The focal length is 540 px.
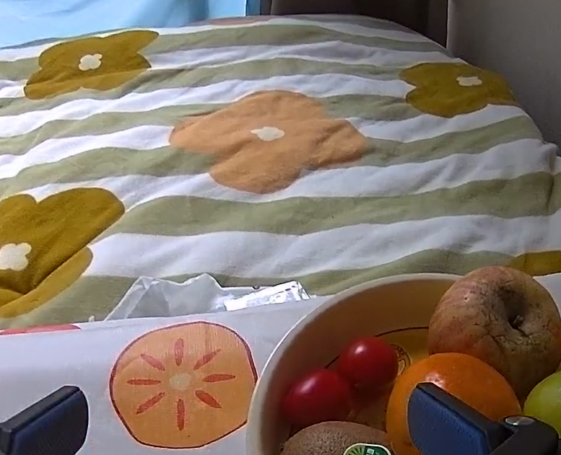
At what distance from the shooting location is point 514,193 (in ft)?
2.312

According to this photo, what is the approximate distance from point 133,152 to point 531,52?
867 millimetres

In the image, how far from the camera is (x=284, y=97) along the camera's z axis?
90.6 centimetres

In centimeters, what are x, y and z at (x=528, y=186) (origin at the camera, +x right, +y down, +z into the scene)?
(35.4, -6.3, 71.0)

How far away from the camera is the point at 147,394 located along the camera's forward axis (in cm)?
27.6

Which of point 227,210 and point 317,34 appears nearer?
point 227,210

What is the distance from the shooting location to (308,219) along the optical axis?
26.69 inches

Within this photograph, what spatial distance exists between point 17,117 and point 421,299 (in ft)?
2.806

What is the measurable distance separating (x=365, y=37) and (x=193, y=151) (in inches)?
22.40

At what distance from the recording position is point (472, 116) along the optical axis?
0.855m

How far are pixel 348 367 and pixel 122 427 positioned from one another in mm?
122

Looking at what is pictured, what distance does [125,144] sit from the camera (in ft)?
2.599

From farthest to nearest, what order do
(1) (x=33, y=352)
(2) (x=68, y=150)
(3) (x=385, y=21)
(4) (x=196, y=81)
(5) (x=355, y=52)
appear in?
1. (3) (x=385, y=21)
2. (5) (x=355, y=52)
3. (4) (x=196, y=81)
4. (2) (x=68, y=150)
5. (1) (x=33, y=352)

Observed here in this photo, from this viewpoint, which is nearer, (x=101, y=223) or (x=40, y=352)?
(x=40, y=352)

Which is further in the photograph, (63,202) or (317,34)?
(317,34)

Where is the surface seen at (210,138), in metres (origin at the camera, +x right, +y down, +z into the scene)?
(-0.105, -0.135, 0.805)

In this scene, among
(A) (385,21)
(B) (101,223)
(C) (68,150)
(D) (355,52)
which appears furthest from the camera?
(A) (385,21)

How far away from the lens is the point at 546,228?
2.165 feet

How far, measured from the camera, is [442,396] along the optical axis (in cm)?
13.0

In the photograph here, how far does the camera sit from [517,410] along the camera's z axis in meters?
0.193

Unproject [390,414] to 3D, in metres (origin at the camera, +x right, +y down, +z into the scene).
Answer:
(0.045, 0.075, 0.206)

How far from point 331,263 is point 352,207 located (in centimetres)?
11.0
